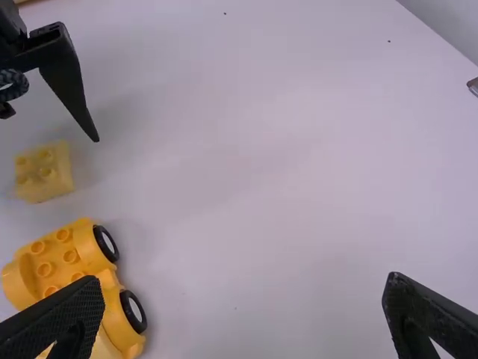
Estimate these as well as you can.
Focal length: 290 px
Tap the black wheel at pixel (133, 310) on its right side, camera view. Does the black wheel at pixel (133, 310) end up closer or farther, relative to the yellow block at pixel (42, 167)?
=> Closer
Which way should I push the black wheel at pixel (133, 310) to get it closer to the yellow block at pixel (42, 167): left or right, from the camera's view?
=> Left
